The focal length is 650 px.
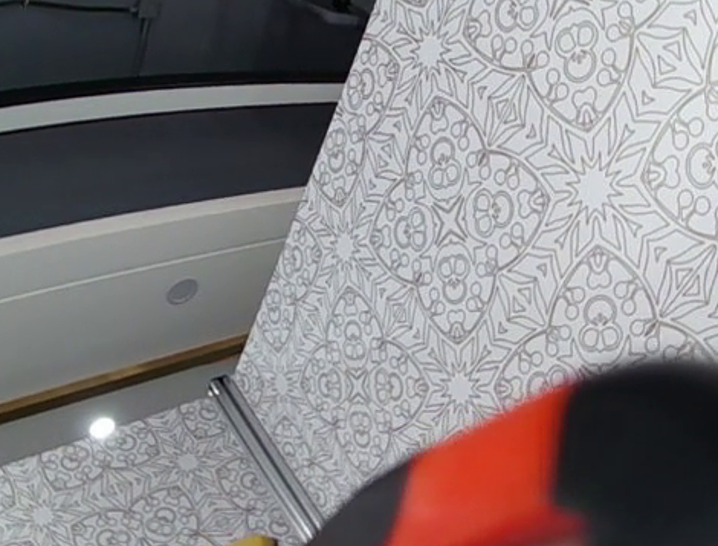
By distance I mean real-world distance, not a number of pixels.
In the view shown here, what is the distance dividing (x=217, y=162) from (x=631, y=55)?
96.49 inches

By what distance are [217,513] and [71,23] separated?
2068 millimetres

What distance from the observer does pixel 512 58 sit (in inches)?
20.07

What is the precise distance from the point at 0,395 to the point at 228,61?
1.734 metres

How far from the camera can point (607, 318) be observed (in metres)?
0.487

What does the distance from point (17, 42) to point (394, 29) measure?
81.04 inches

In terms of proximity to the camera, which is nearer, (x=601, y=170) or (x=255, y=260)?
(x=601, y=170)

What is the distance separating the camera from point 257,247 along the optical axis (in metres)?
2.570

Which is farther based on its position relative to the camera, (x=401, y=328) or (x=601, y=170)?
(x=401, y=328)

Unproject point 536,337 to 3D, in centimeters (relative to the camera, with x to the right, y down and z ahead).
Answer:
(15.6, 5.5, 54.6)

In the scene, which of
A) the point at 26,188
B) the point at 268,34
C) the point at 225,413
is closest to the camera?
the point at 225,413

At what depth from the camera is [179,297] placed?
2509 millimetres

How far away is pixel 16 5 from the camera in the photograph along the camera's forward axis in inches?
76.37

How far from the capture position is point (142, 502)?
78.7 centimetres

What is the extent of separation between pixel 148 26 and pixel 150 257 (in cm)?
96.9

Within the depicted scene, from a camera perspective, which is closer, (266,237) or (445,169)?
(445,169)

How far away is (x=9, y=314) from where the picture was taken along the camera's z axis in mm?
1988

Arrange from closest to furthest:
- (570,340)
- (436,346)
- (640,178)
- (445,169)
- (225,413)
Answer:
(640,178) → (570,340) → (445,169) → (436,346) → (225,413)

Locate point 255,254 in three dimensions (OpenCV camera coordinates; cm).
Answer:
(-42.0, -7.6, 259.7)

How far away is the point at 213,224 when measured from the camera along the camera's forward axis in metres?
2.322

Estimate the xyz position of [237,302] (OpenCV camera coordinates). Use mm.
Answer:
(-527, 123, 2754)

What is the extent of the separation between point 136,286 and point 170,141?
713 millimetres

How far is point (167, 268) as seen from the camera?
2.346m
